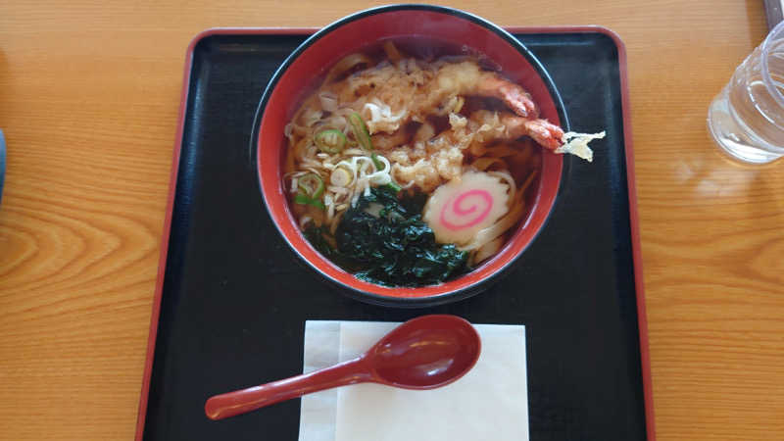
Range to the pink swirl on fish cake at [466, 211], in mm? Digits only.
338

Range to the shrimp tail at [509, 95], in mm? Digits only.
325

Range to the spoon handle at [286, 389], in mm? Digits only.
300

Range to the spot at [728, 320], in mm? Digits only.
336

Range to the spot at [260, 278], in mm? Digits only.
338

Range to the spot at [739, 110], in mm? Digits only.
350

